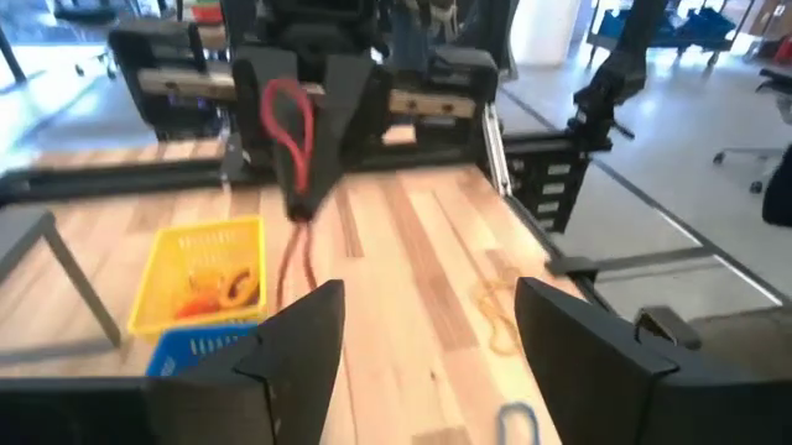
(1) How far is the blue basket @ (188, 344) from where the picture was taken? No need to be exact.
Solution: 33 cm.
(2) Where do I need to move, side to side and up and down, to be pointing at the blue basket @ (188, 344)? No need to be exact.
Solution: 19 cm to the left and 15 cm down.
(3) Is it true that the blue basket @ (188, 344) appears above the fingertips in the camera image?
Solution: No.
